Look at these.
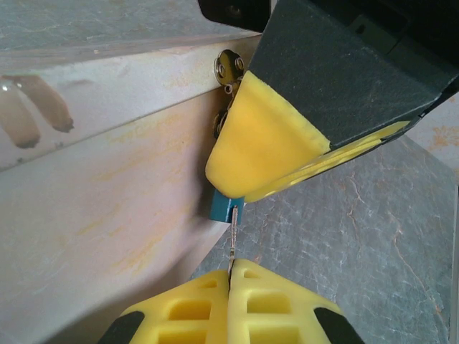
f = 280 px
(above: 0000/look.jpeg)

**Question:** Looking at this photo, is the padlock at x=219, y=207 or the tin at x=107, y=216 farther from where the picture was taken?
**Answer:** the padlock

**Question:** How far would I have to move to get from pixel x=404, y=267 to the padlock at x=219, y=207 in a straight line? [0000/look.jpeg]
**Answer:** 32cm

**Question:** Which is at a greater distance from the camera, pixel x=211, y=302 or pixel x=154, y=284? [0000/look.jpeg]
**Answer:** pixel x=154, y=284

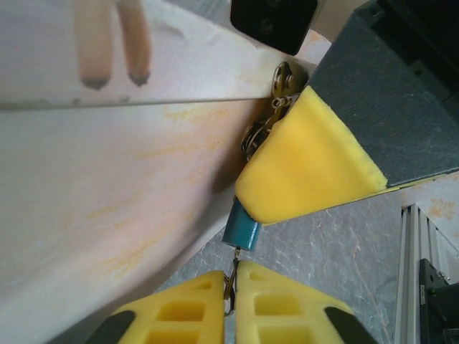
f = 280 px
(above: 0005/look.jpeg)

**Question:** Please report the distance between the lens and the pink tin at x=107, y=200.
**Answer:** 5cm

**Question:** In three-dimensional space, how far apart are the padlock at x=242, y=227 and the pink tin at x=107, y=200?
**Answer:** 5cm

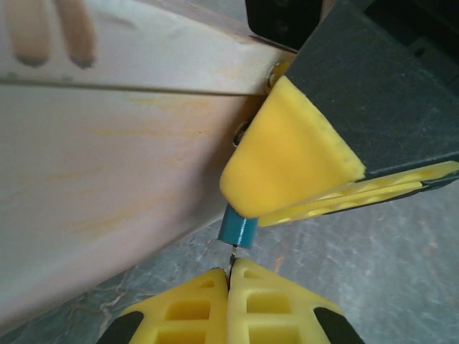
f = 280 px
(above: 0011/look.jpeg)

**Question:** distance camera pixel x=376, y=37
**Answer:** 8cm

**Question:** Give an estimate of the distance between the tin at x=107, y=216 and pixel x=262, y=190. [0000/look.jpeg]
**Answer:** 6cm

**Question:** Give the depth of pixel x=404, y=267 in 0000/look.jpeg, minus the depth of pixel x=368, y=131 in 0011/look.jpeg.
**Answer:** 25cm

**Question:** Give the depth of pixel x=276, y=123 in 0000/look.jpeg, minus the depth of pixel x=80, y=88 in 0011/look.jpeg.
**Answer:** 3cm

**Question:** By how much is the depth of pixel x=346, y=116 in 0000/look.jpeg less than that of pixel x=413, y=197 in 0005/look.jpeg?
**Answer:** 58cm

